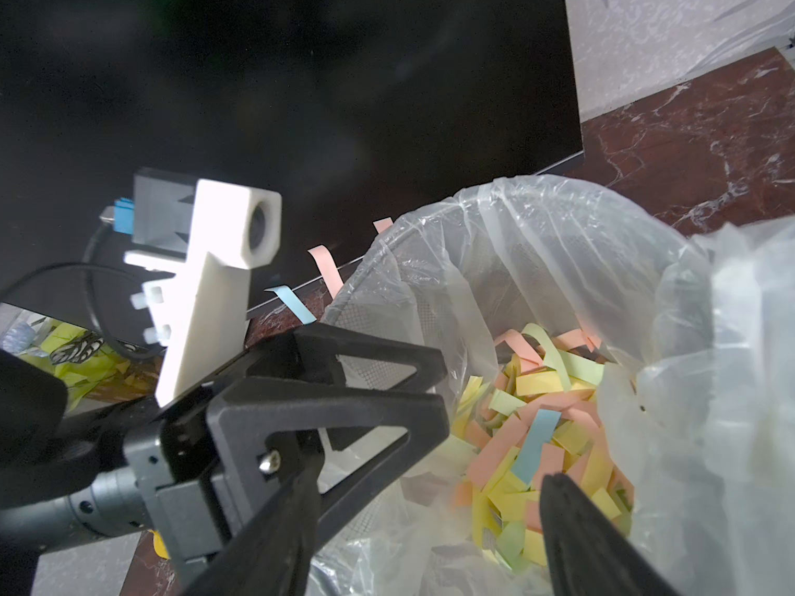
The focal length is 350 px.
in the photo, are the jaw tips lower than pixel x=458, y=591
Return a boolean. false
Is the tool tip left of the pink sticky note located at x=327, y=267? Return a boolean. false
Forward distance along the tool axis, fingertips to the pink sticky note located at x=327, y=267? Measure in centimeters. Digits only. 29.9
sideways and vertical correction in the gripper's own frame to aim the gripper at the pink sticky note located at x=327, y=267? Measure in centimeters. left 11.4 and down 7.2
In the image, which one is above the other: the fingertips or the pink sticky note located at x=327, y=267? the pink sticky note located at x=327, y=267
